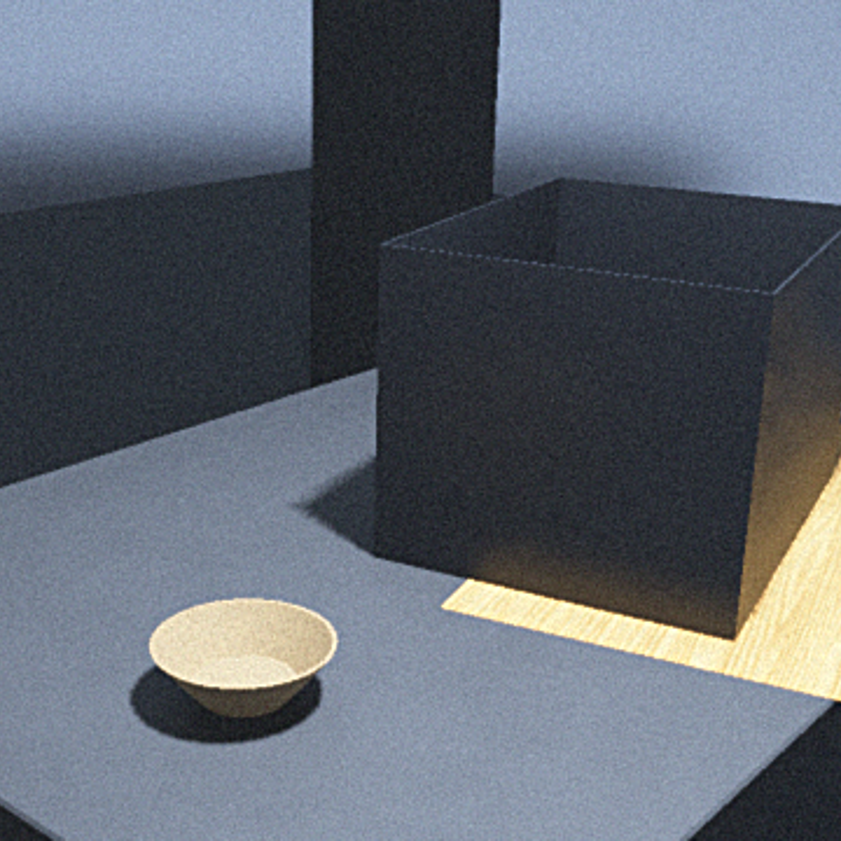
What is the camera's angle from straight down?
71 deg.

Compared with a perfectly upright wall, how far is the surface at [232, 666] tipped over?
88 deg.

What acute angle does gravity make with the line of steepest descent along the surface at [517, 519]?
0 deg.

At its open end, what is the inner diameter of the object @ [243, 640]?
3.8 inches.

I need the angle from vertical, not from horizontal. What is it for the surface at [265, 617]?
37 deg.

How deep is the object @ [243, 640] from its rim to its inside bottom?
1.0 inches.

